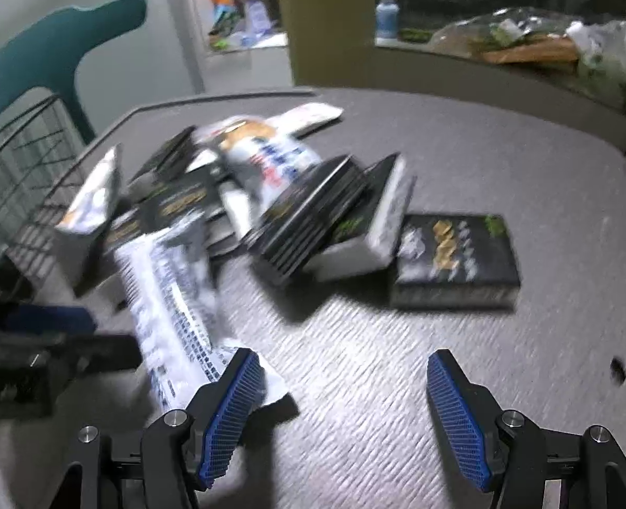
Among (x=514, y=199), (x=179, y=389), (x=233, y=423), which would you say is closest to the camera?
(x=233, y=423)

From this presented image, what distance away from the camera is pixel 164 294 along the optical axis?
139 millimetres

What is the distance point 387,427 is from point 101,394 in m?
0.162

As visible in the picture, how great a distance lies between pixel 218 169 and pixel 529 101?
81.1 cm

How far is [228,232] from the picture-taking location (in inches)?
7.65

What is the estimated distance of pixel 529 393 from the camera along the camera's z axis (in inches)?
4.61

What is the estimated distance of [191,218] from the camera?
181mm

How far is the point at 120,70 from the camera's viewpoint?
808 millimetres

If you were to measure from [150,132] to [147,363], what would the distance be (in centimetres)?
34.1

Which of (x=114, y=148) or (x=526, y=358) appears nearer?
(x=526, y=358)

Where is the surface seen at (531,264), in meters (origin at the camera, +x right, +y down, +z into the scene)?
(0.128, 0.005, 0.160)

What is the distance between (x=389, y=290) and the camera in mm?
152

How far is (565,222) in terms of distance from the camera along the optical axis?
17.5 centimetres

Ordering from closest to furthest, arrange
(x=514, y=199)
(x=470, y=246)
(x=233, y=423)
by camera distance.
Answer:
(x=233, y=423) → (x=470, y=246) → (x=514, y=199)

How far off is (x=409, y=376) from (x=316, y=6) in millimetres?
562

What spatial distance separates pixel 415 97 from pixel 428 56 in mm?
560

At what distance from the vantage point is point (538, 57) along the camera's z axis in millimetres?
567

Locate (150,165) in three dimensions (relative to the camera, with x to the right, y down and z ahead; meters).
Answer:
(-0.137, -0.075, 0.241)

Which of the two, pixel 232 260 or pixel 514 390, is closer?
pixel 514 390

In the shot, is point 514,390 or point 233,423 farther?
point 514,390

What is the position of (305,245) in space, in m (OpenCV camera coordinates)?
(-0.003, -0.004, 0.145)

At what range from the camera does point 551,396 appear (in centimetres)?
11.3

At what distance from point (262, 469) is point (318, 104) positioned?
12.01 inches
